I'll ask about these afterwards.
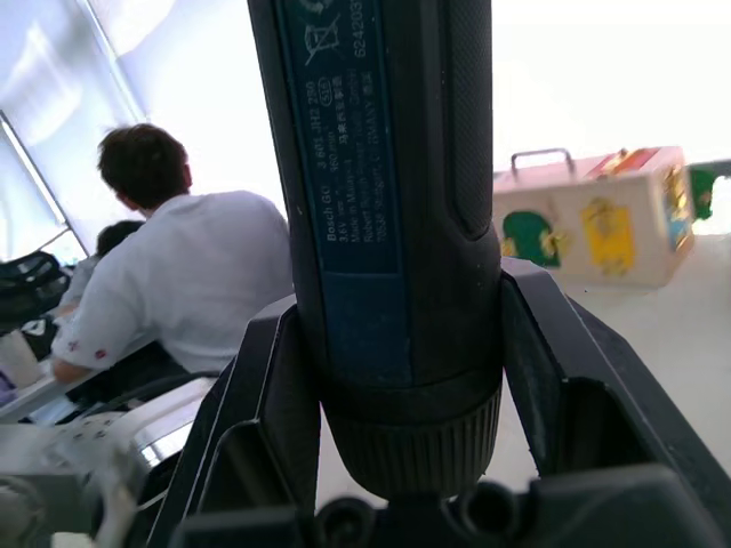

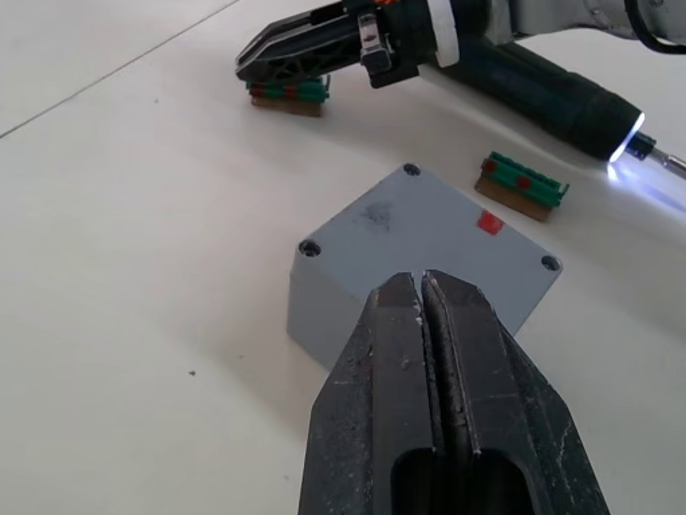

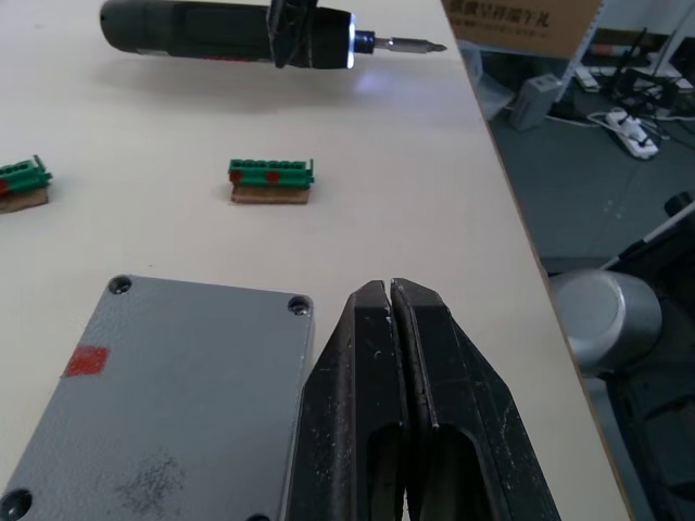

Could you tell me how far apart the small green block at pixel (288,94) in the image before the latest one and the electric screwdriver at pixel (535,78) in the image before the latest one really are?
16.0 centimeters.

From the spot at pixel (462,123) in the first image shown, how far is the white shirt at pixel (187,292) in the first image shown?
103.1 centimeters.

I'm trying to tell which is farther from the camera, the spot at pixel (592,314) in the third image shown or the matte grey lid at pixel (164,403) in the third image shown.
The spot at pixel (592,314) in the third image shown.

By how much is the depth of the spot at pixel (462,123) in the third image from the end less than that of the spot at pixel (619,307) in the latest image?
27.5 centimeters.

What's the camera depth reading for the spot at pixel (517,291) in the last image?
23.1 centimeters.

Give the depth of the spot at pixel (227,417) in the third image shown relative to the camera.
12.4 centimeters.

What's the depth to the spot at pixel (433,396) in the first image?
7.7 centimeters.

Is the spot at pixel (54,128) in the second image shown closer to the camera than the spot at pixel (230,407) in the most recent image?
No.

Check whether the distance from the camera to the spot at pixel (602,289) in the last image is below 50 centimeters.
Yes.

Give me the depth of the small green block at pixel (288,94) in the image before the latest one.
31.3 centimeters.

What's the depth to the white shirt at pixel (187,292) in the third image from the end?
100.3 centimeters.

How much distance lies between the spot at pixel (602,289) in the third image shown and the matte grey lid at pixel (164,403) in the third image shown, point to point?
35.1 centimeters.

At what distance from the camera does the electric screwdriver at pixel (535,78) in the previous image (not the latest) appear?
33.4 centimeters.

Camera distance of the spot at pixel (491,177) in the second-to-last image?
29.9 centimeters.

